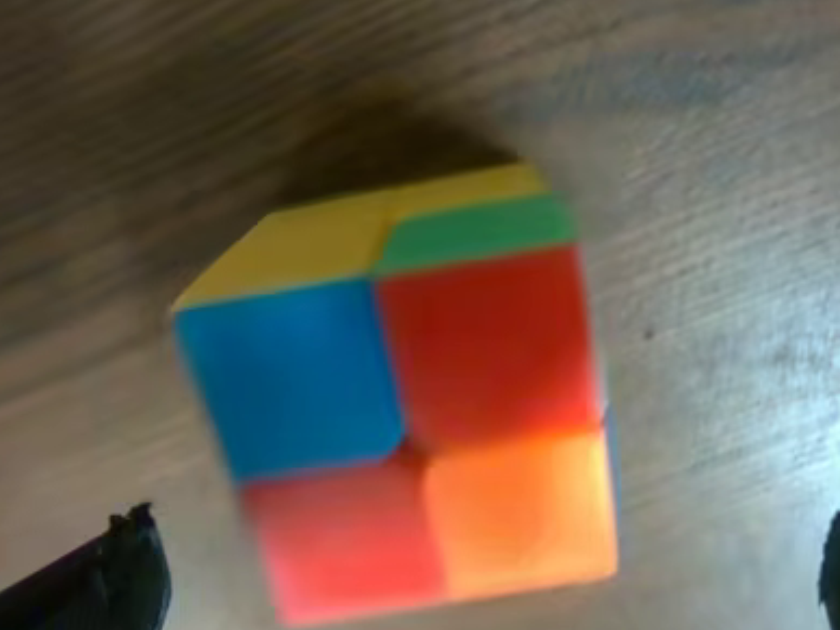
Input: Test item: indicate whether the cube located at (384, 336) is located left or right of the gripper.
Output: left
